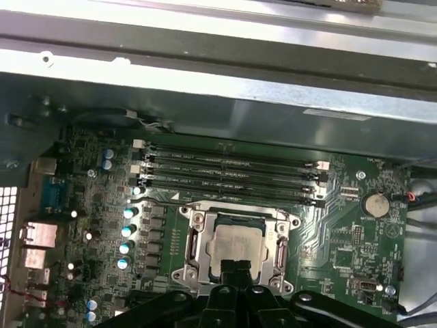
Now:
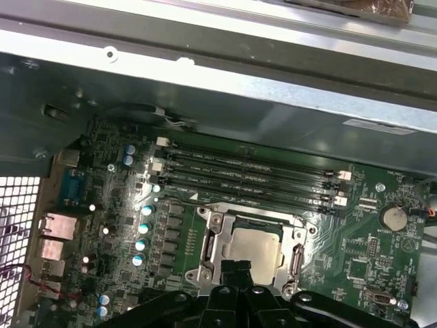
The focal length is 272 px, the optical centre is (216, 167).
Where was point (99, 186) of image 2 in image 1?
[80, 192]
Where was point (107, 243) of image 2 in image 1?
[92, 248]
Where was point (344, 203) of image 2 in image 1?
[324, 193]
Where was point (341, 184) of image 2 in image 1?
[320, 174]
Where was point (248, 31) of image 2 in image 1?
[221, 28]
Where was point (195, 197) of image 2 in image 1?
[177, 197]
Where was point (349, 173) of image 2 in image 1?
[327, 163]
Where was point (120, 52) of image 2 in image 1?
[56, 57]
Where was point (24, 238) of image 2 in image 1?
[4, 248]
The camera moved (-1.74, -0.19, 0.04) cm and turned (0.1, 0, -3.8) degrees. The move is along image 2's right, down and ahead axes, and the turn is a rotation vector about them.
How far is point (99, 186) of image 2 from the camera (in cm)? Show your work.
Same point in image 1: (80, 192)
Lens distortion: small
Without the rotation = (80, 192) rotated by (-0.1, 0, 3.8) degrees = (79, 183)
Parallax in x = 79 - 99 = -20 px
Pixels from centre = 79 - 216 = -137 px
Depth = (focal length * move right - pixels from centre * move ahead) / parallax = (272 * (-1.74) - (-137) * 0.04) / (-20) = (-473.28 - (-5.48)) / (-20) = -467.8 / (-20) = 23.4 cm
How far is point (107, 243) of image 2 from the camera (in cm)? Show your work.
Same point in image 1: (92, 248)
Lens distortion: small
Without the rotation = (92, 248) rotated by (-0.1, 0, 3.8) degrees = (87, 240)
Parallax in x = 87 - 107 = -20 px
Pixels from centre = 87 - 216 = -129 px
Depth = (focal length * move right - pixels from centre * move ahead) / parallax = (272 * (-1.74) - (-129) * 0.04) / (-20) = (-473.28 - (-5.16)) / (-20) = -468.12 / (-20) = 23.4 cm
